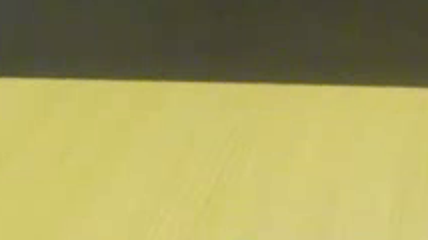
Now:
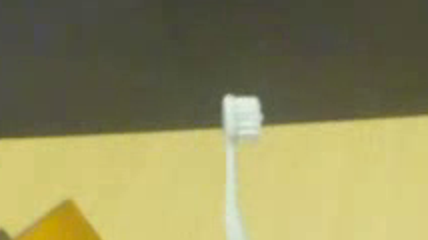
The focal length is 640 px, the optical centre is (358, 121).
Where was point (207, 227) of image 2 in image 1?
[228, 203]
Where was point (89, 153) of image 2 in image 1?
[95, 98]
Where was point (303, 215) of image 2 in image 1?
[353, 198]
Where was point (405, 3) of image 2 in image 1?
out of view
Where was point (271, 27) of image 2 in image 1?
out of view
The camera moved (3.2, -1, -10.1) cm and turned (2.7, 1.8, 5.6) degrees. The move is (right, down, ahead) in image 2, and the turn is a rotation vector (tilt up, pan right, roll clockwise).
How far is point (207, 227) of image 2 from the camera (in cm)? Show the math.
In image 1: (228, 203)
Lens distortion: too large to triangulate
Depth ≈ 46.2 cm
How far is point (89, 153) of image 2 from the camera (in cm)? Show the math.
In image 1: (95, 98)
Lens distortion: too large to triangulate
Depth ≈ 56.6 cm
